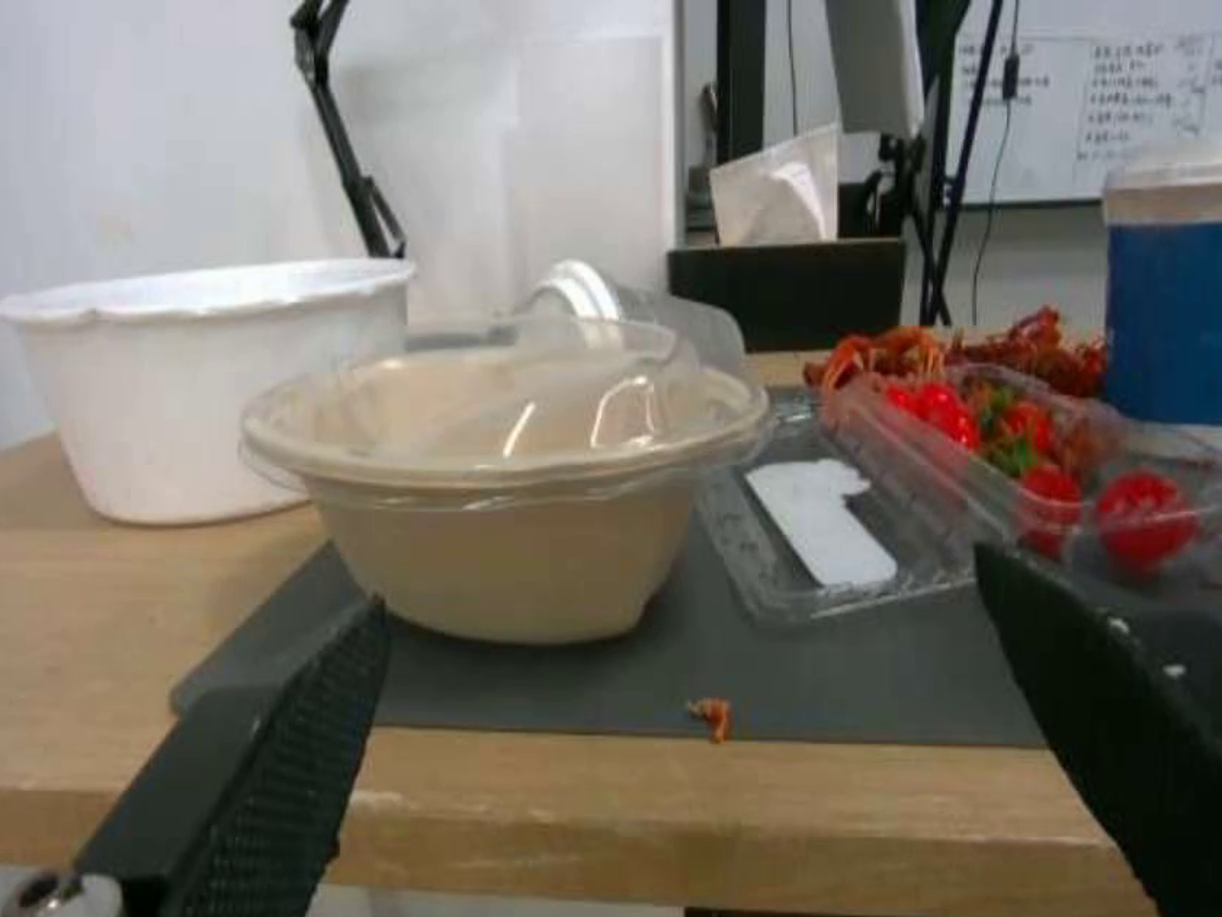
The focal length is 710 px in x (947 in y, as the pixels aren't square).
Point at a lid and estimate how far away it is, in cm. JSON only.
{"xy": [548, 426], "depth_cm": 22.4}
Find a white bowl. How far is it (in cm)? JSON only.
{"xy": [151, 365], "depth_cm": 34.6}
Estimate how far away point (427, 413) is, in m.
0.32
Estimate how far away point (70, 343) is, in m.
0.34
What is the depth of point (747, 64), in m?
0.87
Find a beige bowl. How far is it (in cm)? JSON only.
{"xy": [500, 491], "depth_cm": 20.2}
